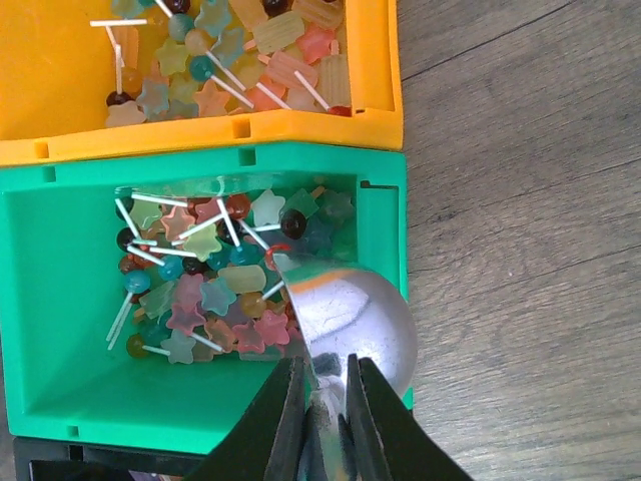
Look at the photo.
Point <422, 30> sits 20.1 cm from the camera.
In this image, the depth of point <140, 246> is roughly 22.0 cm.
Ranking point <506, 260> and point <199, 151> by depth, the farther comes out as point <506, 260>.
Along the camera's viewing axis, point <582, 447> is 20.0 cm out.
